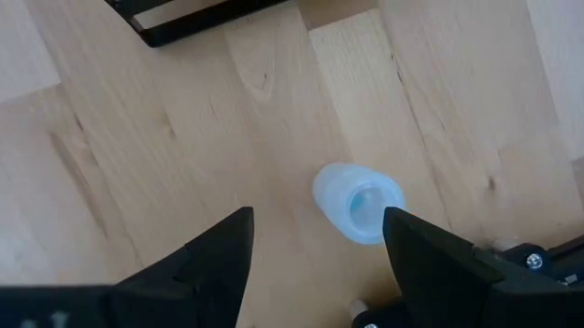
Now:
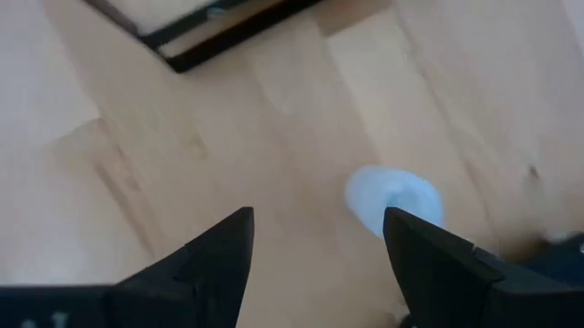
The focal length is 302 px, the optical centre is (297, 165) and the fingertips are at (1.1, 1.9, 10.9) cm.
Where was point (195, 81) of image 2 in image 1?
[169, 58]
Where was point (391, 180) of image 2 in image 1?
[361, 179]
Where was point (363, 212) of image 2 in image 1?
[331, 208]
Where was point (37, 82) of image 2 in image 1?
out of view
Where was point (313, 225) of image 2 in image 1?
[279, 218]
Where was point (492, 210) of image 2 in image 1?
[452, 215]
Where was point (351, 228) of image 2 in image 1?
[317, 223]
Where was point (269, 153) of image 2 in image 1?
[241, 141]
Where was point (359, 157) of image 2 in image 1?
[330, 153]
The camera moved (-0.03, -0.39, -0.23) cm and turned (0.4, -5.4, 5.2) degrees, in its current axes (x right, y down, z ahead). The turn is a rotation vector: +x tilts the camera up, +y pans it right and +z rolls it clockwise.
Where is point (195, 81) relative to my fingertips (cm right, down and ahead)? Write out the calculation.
Match in image 1: (169, 58)
Lens distortion: small
Corrected for the turn = (169, 58) rotated by (-0.4, 5.4, -5.2) degrees = (193, 74)
Parallax in y = 74 - 81 = -7 px, too small to triangulate
Depth ≈ 18.2 cm
Right of the camera = (x - centre x) * depth / focal length = (195 - 297) * 18.2 / 302 = -6.1 cm
Down from the camera = (y - centre y) * depth / focal length = (81 - 165) * 18.2 / 302 = -5.1 cm
From the fingertips = (right, down, depth) - fingertips = (-6.1, -5.1, 18.2) - (1.1, 1.9, 10.9) = (-7.2, -7.0, 7.3) cm
Between the fingers? no
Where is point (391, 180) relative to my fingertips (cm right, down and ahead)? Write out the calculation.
Match in image 1: (361, 179)
Lens distortion: small
Corrected for the turn = (361, 179) rotated by (-0.4, 5.4, -5.2) degrees = (393, 174)
Parallax in y = 174 - 180 = -6 px, too small to triangulate
Depth ≈ 15.6 cm
Right of the camera = (x - centre x) * depth / focal length = (391 - 297) * 15.6 / 302 = 4.9 cm
Down from the camera = (y - centre y) * depth / focal length = (180 - 165) * 15.6 / 302 = 0.8 cm
From the fingertips = (right, down, depth) - fingertips = (4.9, 0.8, 15.6) - (1.1, 1.9, 10.9) = (3.8, -1.1, 4.7) cm
Between the fingers? no
